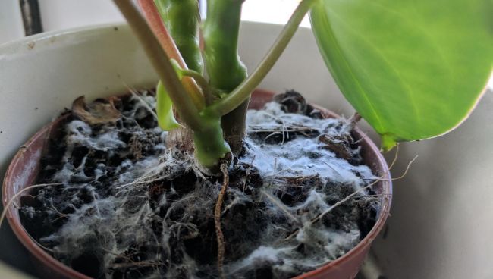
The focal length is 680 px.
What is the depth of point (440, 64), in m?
0.18
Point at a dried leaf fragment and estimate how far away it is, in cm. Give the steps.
Position in the image: (95, 111)
Opposite edges: (72, 108), (120, 114)
Size in the image = √((120 - 72)² + (114 - 108)²) = 48 px
Real size ≈ 1.9 cm
Distance = focal length × real size / size in the image = 680 × 1.9 / 48 = 26.9 cm
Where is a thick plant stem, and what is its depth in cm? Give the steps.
Position in the image: (235, 126)
Opposite edges: (232, 152), (248, 98)
Size in the image = √((248 - 232)² + (152 - 98)²) = 56 px
Real size ≈ 1.8 cm
Distance = focal length × real size / size in the image = 680 × 1.8 / 56 = 21.9 cm
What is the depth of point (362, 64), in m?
0.19
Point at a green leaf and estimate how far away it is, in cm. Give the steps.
Position in the image: (164, 109)
Opposite edges: (158, 82), (170, 130)
Size in the image = √((170 - 158)² + (130 - 82)²) = 49 px
Real size ≈ 1.4 cm
Distance = focal length × real size / size in the image = 680 × 1.4 / 49 = 19.4 cm
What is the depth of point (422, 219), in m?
0.24
